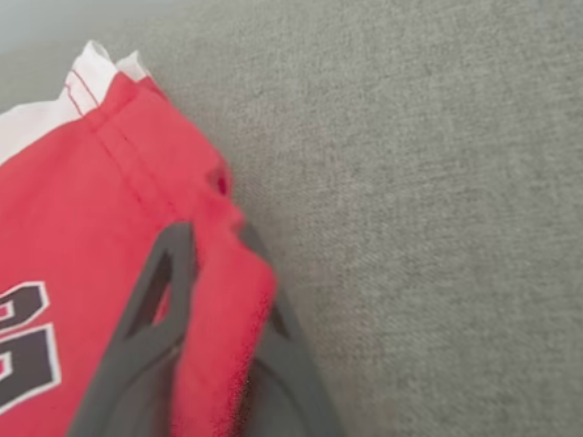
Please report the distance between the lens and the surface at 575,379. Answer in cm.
10.6 cm

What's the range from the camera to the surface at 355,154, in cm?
14.2 cm

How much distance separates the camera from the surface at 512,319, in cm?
11.3 cm

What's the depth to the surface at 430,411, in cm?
10.6 cm

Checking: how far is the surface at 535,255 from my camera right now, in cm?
11.9 cm

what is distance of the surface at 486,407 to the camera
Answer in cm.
10.5 cm

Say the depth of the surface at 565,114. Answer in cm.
13.7 cm

